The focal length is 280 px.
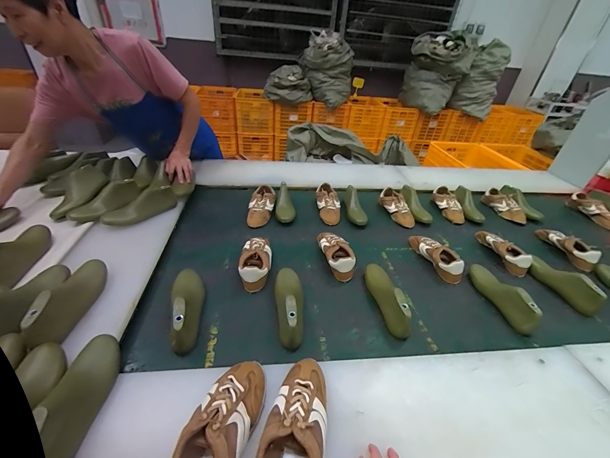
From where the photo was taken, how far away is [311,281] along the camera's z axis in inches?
32.66

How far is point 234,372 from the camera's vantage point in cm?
49.9

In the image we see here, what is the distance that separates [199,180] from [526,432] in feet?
4.26

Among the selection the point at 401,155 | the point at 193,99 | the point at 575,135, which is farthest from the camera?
the point at 401,155

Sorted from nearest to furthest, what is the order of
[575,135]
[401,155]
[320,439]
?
[320,439] → [575,135] → [401,155]

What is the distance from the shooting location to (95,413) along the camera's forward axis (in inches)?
18.21

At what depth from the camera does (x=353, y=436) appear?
465 millimetres

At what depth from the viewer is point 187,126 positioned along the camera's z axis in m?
1.13

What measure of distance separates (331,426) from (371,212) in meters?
0.86

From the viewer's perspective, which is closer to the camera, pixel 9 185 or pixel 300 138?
pixel 9 185

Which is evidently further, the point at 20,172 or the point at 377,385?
the point at 20,172

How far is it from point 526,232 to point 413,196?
496 mm

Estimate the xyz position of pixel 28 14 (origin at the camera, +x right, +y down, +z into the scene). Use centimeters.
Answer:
(-70.8, -54.9, 70.5)

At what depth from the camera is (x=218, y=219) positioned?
1.02m

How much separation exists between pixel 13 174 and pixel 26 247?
0.32 metres

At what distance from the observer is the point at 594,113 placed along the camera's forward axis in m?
1.43

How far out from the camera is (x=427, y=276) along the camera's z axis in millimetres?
895

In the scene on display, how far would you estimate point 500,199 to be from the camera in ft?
4.21

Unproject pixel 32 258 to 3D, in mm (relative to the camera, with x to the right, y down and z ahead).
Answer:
(-695, 75, 702)

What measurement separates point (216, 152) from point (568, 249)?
1505 mm

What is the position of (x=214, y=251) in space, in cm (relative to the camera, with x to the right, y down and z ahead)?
(-29.1, 7.1, 88.4)

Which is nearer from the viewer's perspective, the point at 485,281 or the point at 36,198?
the point at 485,281

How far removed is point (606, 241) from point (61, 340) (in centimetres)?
188.0
